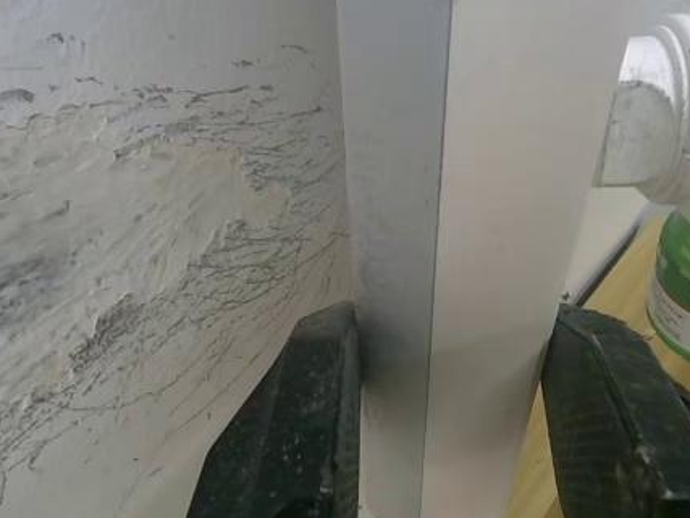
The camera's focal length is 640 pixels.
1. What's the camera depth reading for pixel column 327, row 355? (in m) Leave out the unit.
0.080
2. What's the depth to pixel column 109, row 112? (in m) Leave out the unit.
0.104
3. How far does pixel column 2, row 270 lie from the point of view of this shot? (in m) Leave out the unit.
0.102
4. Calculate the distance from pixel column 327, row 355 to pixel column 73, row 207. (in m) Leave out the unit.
0.054
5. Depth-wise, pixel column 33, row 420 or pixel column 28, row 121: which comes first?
pixel column 28, row 121
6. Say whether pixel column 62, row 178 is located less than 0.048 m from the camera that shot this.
No
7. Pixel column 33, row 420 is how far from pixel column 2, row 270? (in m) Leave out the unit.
0.033
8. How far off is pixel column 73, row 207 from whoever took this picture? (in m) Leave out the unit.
0.107
